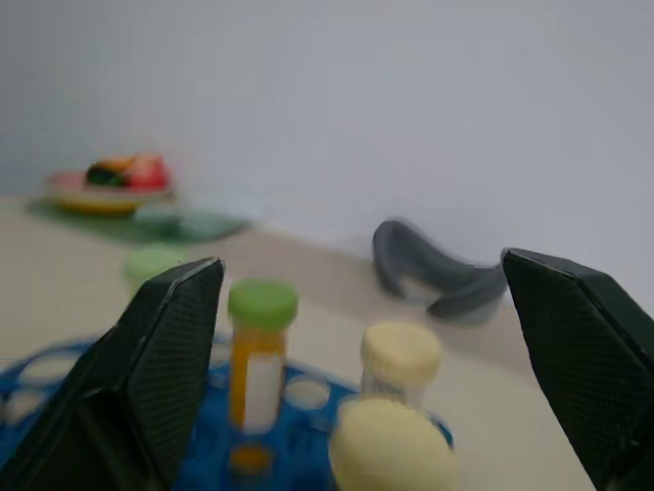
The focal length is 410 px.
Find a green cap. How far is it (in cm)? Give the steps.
Pixel: (262, 304)
Endpoints: (229, 300), (297, 309)
Span in the image = sqrt((297 - 229)**2 + (309 - 300)**2) = 69 px
True span ~ 3.2 cm
Depth = focal length * true span / span in the image = 410 * 3.2 / 69 = 19.0 cm
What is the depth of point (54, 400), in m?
0.055
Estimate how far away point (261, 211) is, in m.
0.694
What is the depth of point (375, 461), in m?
0.105
